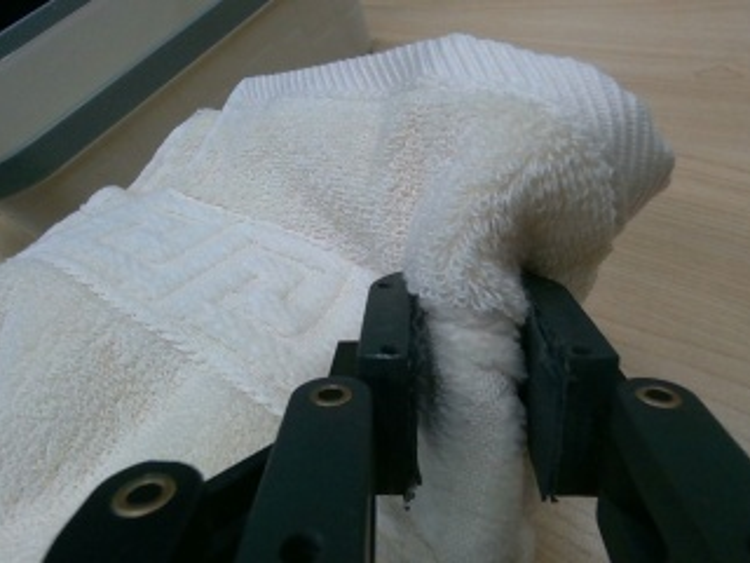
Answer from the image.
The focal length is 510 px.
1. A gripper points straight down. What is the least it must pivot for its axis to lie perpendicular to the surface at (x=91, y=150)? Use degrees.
77
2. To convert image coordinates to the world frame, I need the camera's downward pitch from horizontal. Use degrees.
47
